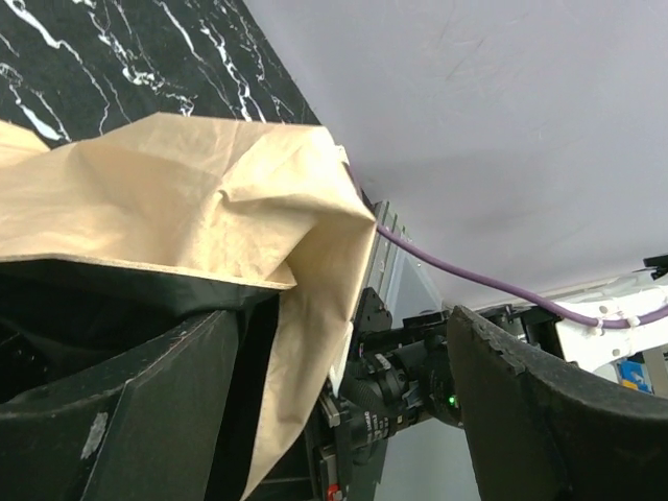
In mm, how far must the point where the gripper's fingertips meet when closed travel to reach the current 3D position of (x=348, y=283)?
10

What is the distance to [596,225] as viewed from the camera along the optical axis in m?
0.687

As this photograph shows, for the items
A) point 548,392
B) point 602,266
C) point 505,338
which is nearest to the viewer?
point 548,392

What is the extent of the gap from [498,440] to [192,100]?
41.3 centimetres

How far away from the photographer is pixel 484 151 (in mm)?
641

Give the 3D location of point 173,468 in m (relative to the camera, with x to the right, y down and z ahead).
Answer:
(-0.034, 0.046, 0.095)

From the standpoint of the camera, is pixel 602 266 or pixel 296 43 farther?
pixel 602 266

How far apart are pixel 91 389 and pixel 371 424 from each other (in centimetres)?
25.9

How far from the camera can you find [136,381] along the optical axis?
0.264 ft

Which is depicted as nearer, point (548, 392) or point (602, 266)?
point (548, 392)

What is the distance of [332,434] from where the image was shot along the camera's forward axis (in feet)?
0.962

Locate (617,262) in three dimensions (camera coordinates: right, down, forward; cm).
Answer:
(46.5, 2.0, 72.3)

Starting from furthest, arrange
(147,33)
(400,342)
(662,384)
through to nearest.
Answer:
1. (662,384)
2. (400,342)
3. (147,33)

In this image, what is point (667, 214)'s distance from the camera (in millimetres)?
647

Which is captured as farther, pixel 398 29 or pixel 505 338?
pixel 398 29

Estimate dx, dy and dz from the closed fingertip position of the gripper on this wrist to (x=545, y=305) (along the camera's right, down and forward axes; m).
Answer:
(0.167, 0.024, 0.204)

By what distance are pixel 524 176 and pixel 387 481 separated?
1.498ft

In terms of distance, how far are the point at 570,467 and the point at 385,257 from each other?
62.8 centimetres

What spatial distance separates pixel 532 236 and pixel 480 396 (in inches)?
26.93

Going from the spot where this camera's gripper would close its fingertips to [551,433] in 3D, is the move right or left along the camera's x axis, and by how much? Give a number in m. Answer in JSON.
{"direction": "right", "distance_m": 0.033}

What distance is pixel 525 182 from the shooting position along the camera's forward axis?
2.171ft

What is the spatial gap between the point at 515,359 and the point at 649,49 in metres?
0.592

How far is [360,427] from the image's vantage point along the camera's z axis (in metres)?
0.303

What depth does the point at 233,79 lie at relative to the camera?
0.488 metres

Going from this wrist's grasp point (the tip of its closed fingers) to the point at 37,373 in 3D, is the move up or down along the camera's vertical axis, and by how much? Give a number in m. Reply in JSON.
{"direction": "down", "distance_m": 0.044}

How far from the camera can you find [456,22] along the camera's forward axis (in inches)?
21.10

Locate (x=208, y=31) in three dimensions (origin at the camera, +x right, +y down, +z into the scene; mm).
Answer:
(-132, -229, 476)
